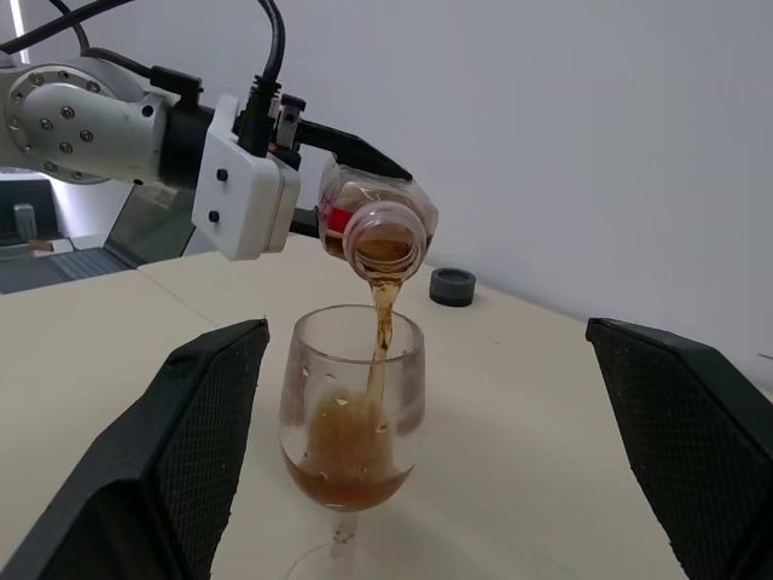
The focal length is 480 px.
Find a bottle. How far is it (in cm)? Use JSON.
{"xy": [377, 220], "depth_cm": 19.7}
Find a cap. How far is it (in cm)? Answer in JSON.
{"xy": [452, 286], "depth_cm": 62.0}
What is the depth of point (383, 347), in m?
0.24
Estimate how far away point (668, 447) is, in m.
0.07
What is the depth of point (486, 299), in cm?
66.8
